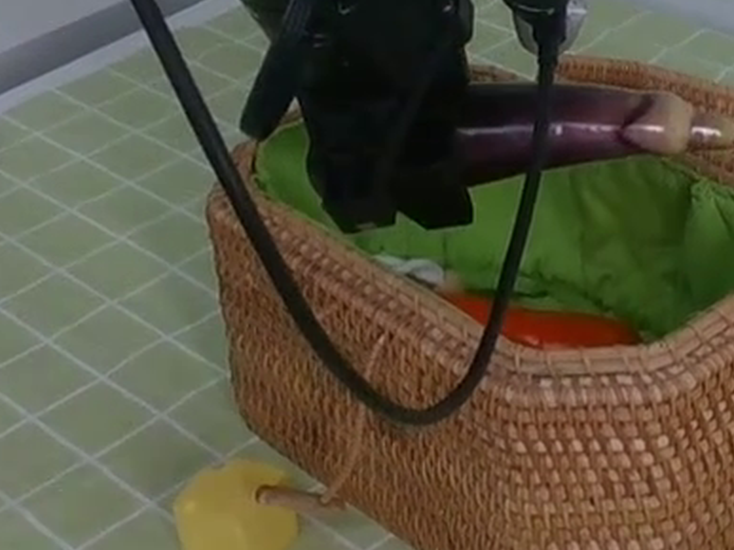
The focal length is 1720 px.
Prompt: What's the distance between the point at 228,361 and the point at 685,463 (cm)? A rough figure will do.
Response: 30 cm

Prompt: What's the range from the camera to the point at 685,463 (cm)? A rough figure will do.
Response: 62 cm

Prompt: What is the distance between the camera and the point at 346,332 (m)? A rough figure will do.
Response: 0.68 m

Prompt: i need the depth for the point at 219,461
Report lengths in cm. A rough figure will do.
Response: 79 cm

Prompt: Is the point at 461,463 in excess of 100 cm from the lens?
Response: nope

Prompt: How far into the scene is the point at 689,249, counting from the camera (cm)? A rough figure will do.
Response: 74 cm

